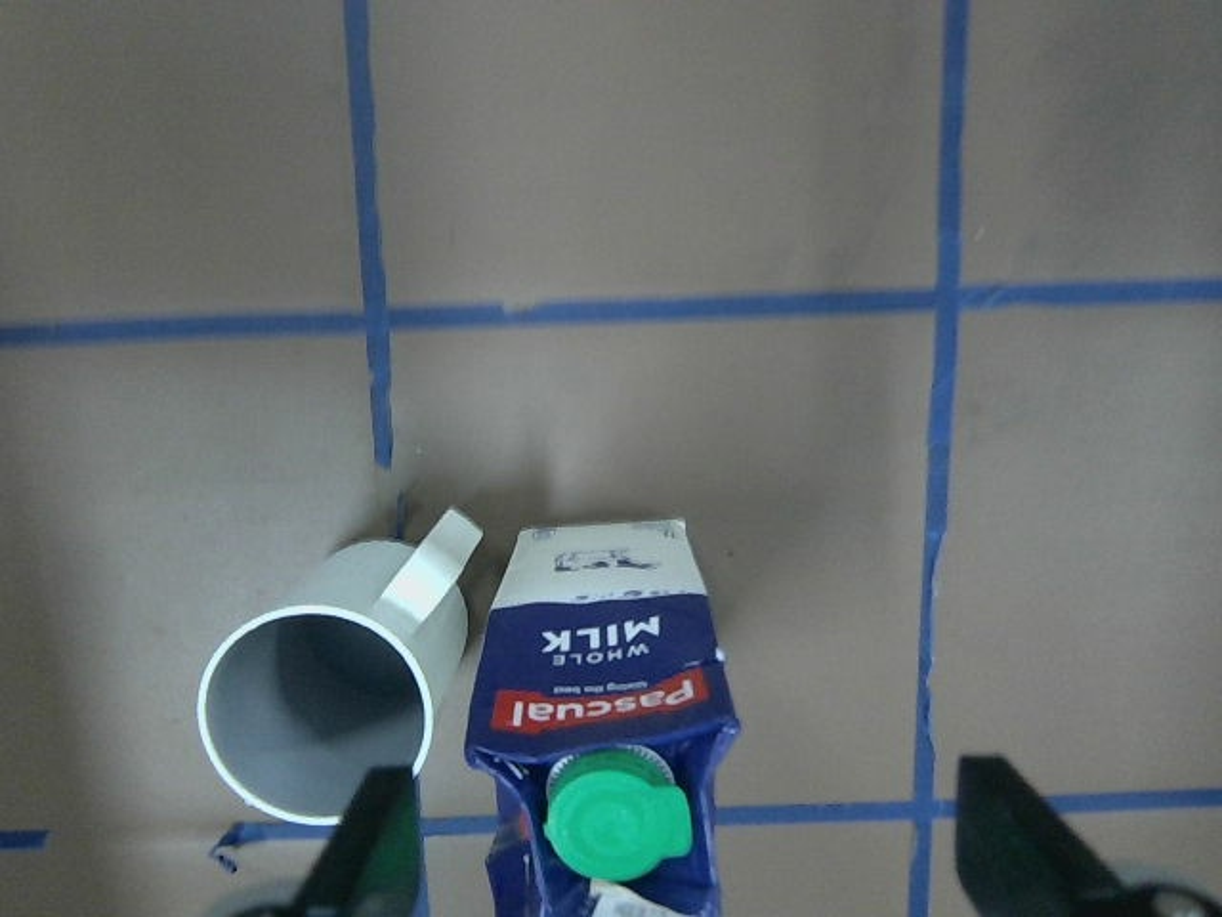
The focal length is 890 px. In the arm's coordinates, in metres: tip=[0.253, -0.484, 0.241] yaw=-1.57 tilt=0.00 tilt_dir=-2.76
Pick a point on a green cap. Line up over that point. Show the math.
Green cap: at (617, 807)
Where the gripper would land: (652, 591)
Offset right in the picture ≈ -0.012 m
Offset up in the picture ≈ -0.030 m
Picture right, in the arm's axes = (cos(yaw), sin(yaw)) = (cos(-1.57), sin(-1.57)) = (0.001, -1.000)
Picture up, in the arm's axes = (-sin(yaw), cos(yaw)) = (1.000, 0.001)
Move = offset right · picture right + offset up · picture up = -0.012 · (0.001, -1.000) + (-0.030) · (1.000, 0.001) = (-0.030, 0.012) m
New position = tip + move = (0.253, -0.484) + (-0.030, 0.012) = (0.223, -0.472) m
Length of the move = √((-0.030)² + 0.012²) = 0.032 m
Lined up before moving (within 0.02 m)? 0.032 ≥ 0.02, so no
